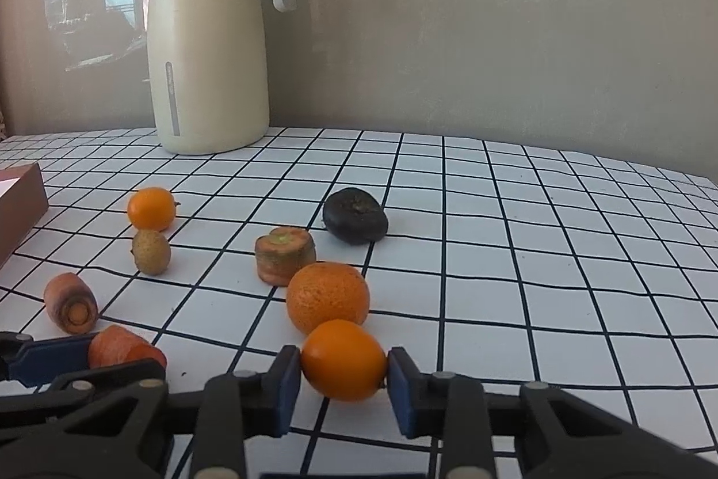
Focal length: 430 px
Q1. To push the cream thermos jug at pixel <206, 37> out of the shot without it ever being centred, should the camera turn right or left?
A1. right

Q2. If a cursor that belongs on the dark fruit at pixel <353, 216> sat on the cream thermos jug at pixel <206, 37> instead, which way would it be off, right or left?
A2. left

